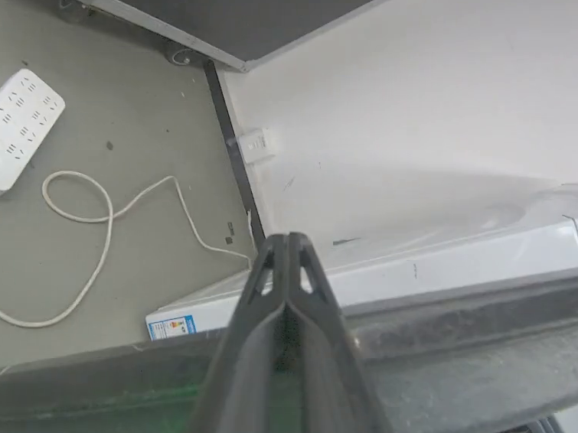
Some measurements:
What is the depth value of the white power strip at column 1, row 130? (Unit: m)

approximately 0.590 meters

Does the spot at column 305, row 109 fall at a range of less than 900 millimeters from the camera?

no

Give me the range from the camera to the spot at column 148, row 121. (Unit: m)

approximately 0.937 meters

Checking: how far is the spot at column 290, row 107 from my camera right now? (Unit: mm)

approximately 1212 millimeters

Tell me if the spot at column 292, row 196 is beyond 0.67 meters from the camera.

yes

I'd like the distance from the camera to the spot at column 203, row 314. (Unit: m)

approximately 0.720 meters

